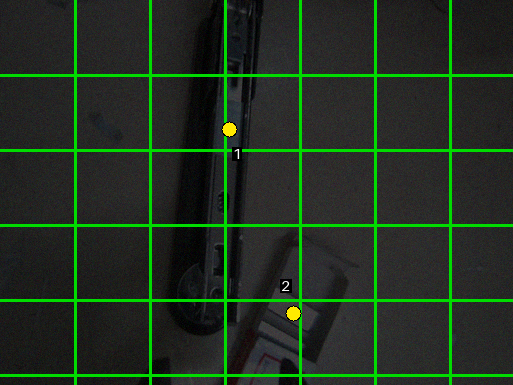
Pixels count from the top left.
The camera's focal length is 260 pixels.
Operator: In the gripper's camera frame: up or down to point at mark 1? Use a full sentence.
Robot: As shown by the wrist cam, the gripper reaches mark 1 in aim by moving up.
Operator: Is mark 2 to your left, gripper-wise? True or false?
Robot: False.
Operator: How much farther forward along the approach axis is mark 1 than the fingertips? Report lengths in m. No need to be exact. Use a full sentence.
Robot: In the gripper's forward direction, the gap from the tips to mark 1 measures 0.06m.
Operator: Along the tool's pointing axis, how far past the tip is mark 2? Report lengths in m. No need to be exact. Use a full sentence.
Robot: Projected onto the approach axis, the distance from the fingertips to mark 2 comes to 0.04m.
